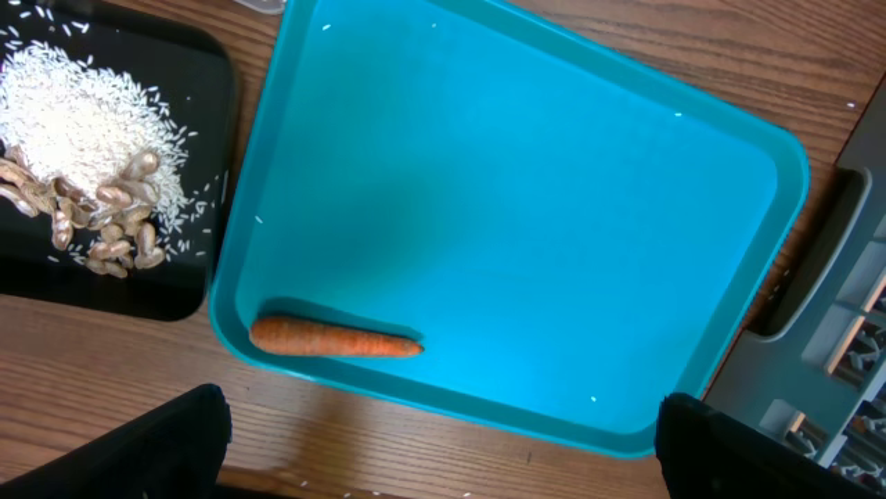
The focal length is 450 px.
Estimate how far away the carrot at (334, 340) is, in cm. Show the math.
True size ≈ 12.9 cm
Opposite edges: (251, 332), (423, 349)
Size in pixels = √((423 − 251)² + (349 − 332)²) = 173 px
Depth = focal length × true size / size in pixels = 450 × 12.9 / 173 = 33.6 cm
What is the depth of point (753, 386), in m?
0.380
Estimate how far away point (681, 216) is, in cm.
36.2
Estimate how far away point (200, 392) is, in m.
0.087
